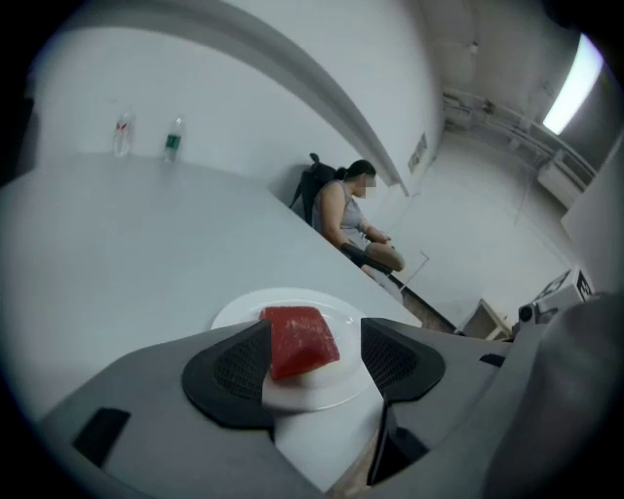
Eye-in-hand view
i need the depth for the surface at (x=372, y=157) 132.8cm
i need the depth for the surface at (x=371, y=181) 87.4cm
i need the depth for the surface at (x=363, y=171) 84.7cm
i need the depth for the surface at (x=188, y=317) 9.5cm
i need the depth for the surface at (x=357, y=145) 113.2cm
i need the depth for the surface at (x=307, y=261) 27.0cm
